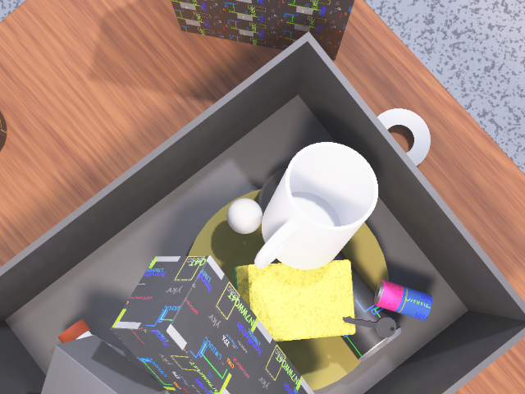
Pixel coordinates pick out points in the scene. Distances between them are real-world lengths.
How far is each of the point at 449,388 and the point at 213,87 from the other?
41.5 centimetres

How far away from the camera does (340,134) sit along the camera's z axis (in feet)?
2.852

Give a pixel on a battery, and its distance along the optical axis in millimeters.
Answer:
(403, 300), 827 millimeters

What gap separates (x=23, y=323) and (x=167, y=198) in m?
0.199

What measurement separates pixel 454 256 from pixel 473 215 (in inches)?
5.81

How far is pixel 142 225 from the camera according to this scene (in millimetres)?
917

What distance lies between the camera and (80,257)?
0.889 meters

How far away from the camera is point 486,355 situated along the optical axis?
69.7 centimetres

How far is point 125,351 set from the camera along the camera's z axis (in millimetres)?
906

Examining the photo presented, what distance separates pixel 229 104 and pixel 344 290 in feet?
0.703

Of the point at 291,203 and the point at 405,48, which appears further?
the point at 405,48

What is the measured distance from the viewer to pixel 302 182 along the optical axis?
2.606 ft

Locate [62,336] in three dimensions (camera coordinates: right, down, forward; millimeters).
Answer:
(-199, 139, 867)

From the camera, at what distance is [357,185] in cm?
75.3

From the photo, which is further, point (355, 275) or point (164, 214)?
point (164, 214)

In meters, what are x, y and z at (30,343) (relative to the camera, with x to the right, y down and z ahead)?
(-0.242, 0.153, 0.907)

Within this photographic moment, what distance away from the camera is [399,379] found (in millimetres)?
843

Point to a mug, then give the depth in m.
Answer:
[323,198], 0.815 m

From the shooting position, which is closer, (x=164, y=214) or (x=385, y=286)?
(x=385, y=286)
